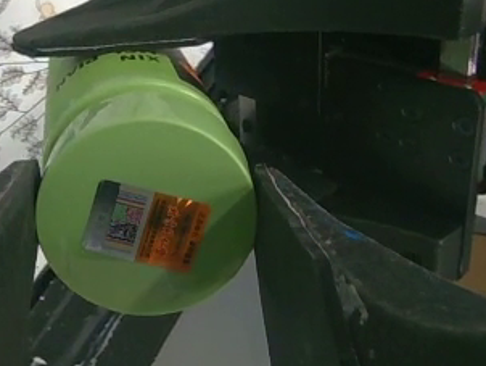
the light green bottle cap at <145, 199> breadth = 4cm
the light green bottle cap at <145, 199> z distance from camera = 14cm
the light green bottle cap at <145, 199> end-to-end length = 7cm
